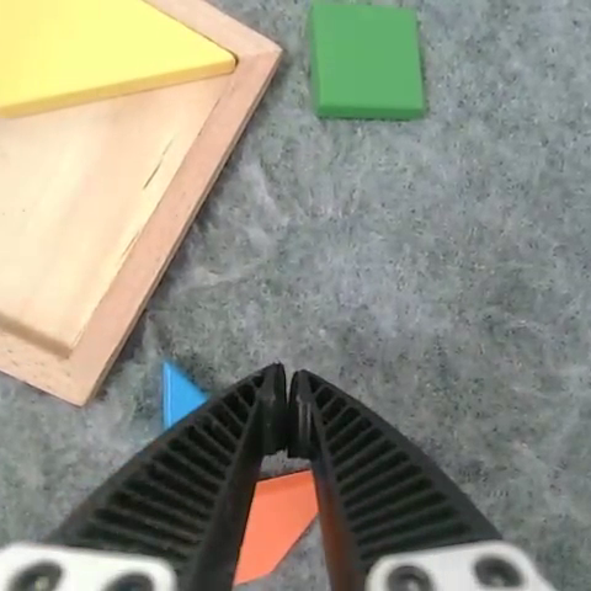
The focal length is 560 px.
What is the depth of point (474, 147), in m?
0.194
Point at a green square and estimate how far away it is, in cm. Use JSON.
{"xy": [366, 59], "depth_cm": 18.0}
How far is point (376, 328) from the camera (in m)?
0.179
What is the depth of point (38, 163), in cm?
16.3
